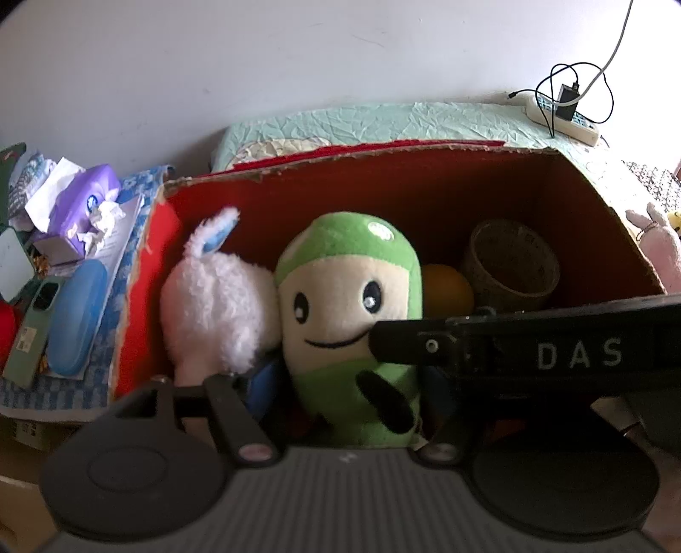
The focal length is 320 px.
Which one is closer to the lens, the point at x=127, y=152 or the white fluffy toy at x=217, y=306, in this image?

the white fluffy toy at x=217, y=306

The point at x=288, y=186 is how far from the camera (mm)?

about 188 mm

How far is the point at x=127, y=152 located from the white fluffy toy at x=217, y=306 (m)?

about 0.575 m

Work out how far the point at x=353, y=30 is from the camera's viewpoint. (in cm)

about 39.5 cm

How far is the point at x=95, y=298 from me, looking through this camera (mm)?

about 269 mm

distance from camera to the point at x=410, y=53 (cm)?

about 44.3 cm

